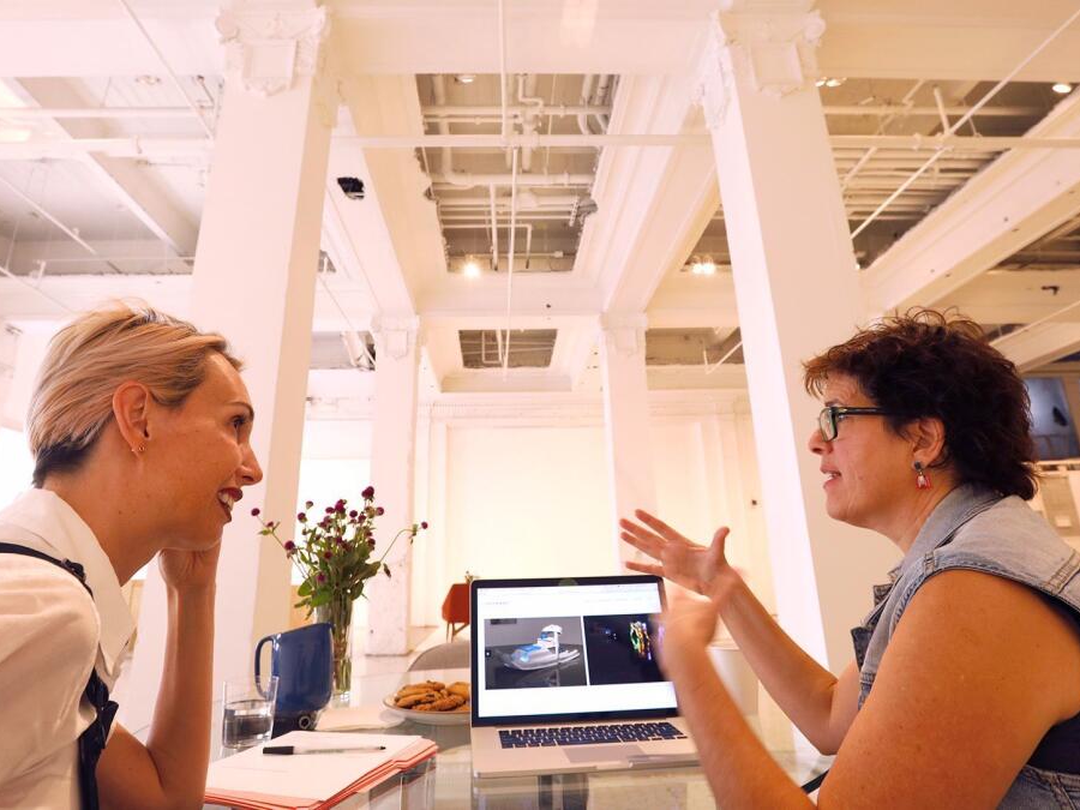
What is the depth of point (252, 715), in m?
1.289
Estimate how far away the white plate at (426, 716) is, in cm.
144.7
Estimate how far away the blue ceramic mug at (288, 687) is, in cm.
138.9
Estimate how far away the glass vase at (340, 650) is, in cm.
165.1
